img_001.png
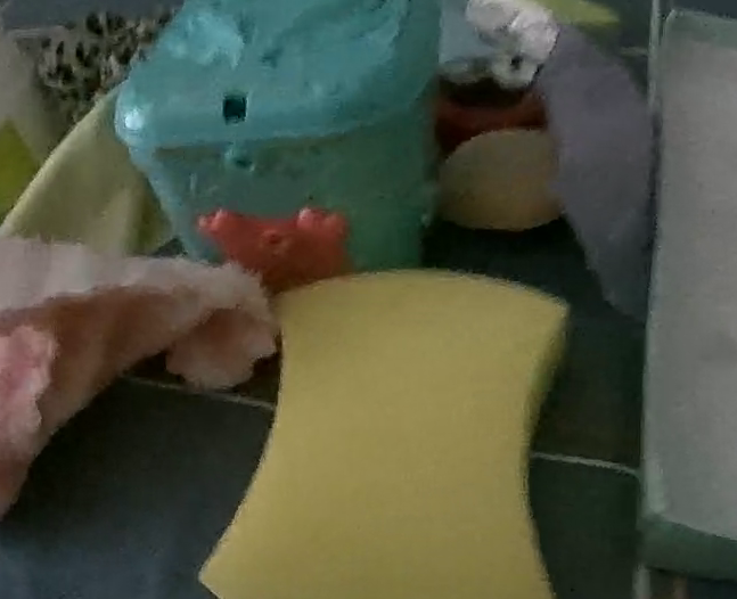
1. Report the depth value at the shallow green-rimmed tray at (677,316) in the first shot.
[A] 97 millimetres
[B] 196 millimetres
[B]
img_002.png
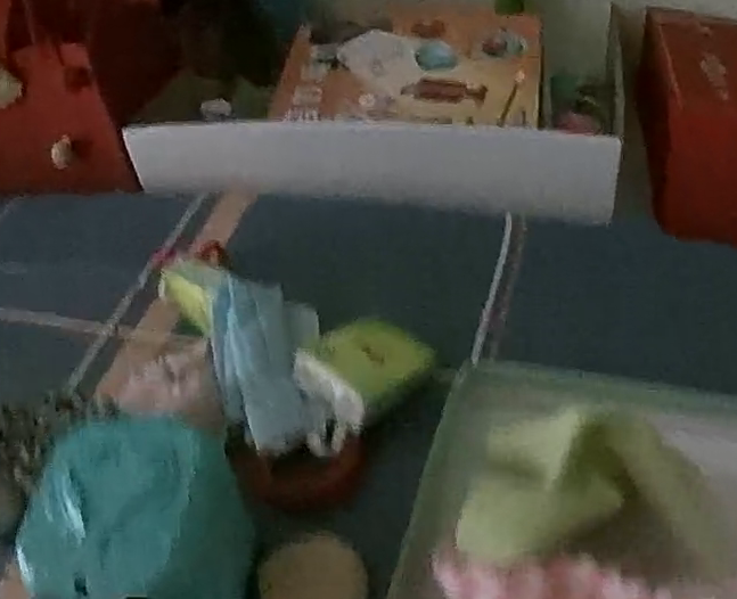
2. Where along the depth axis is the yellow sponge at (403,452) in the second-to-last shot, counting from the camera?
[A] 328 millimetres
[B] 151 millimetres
[B]
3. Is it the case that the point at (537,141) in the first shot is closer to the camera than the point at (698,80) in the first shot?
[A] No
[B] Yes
[B]
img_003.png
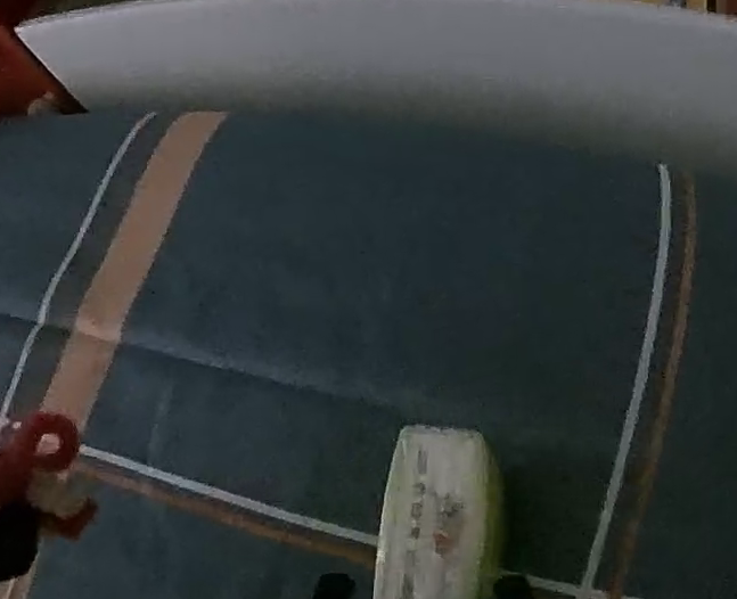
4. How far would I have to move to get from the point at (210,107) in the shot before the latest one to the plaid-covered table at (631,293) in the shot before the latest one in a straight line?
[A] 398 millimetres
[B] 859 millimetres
[A]
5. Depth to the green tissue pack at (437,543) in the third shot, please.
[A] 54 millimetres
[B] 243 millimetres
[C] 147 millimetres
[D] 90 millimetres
[C]
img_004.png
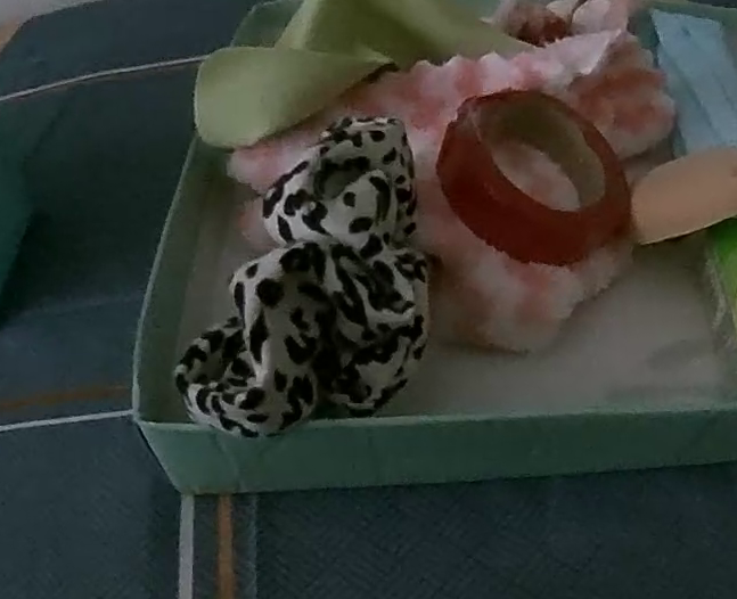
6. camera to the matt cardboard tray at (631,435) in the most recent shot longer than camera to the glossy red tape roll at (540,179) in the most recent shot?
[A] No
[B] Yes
[A]
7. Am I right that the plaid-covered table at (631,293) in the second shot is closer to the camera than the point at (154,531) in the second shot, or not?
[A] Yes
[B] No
[B]
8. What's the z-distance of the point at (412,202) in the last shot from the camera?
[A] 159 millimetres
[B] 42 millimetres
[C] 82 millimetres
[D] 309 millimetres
[A]
